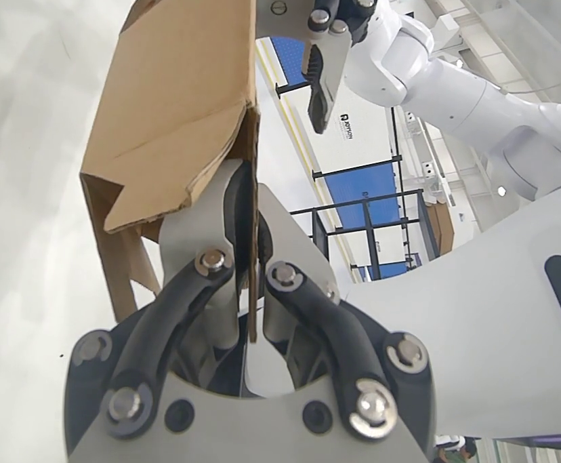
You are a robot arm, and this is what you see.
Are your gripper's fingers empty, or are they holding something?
They are closed on a piece of cardboard.
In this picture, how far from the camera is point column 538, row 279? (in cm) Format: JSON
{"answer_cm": 34.9}
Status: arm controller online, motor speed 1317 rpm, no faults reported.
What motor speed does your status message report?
1317 rpm
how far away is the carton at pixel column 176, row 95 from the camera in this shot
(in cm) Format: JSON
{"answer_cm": 9.8}
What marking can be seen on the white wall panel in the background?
The white panel has a small black logo with lettering on it.
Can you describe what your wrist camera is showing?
A gripper is pinching the edge of a brown cardboard box, with a white robot arm, another gripper and blue and white panels in the background.
